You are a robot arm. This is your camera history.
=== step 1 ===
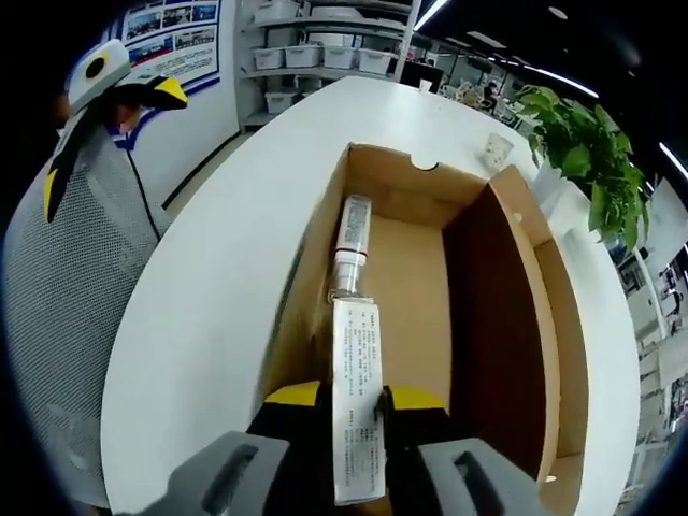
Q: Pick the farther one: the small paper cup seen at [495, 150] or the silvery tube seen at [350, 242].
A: the small paper cup
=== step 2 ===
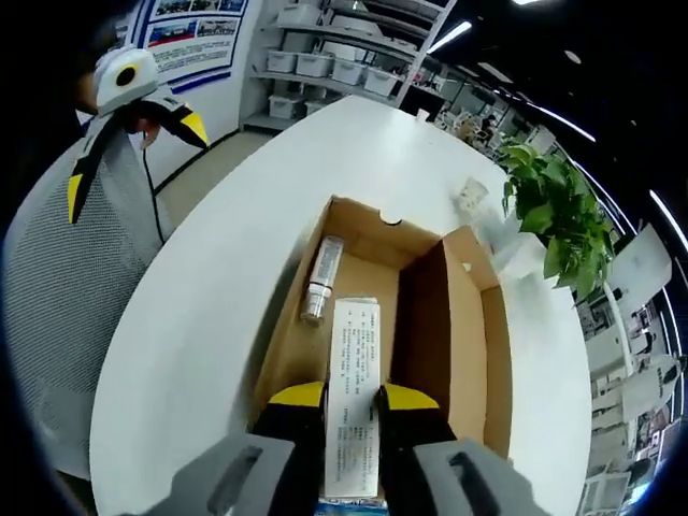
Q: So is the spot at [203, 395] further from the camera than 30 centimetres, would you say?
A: no
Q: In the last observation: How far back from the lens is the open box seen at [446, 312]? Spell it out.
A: twenty-two centimetres
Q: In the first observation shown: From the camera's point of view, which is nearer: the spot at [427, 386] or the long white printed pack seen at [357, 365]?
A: the long white printed pack seen at [357, 365]
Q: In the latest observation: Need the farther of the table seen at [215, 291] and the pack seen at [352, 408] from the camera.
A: the table
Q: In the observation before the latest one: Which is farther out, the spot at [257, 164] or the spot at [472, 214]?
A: the spot at [257, 164]
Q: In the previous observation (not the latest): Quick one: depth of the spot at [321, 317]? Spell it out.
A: eighteen centimetres
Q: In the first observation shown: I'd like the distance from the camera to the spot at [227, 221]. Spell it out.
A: twenty-three centimetres
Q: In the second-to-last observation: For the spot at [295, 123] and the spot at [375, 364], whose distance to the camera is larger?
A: the spot at [295, 123]
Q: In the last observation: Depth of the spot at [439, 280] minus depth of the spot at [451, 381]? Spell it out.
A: eight centimetres
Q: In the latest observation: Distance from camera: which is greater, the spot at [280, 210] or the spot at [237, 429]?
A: the spot at [280, 210]
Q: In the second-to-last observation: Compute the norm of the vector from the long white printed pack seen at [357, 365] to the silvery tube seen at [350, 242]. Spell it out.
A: twelve centimetres
